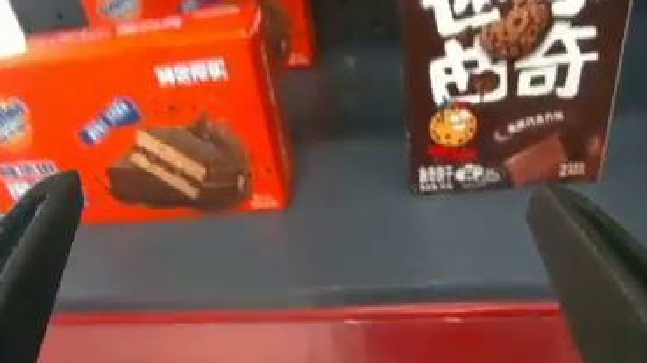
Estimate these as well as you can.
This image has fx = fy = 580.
> Compare the depth of pixel column 646, row 302 and pixel column 100, row 255. Which is farther?
pixel column 100, row 255
> Compare the depth of pixel column 493, row 214 and pixel column 523, row 6. Which is farther?
pixel column 493, row 214
> What's the spatial distance between pixel column 100, row 255 and pixel column 646, row 302? Roughly is fine.
roughly 11 inches
> For this image, is pixel column 79, row 88 less than 14 inches away from the camera?
yes
